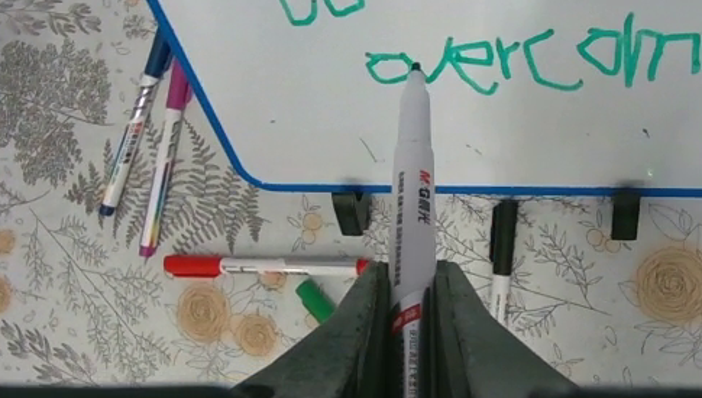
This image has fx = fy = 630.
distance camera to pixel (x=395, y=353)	11.4 centimetres
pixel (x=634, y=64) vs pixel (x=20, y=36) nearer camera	pixel (x=634, y=64)
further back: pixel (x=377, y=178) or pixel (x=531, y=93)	pixel (x=377, y=178)
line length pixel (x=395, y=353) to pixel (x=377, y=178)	24.4 centimetres
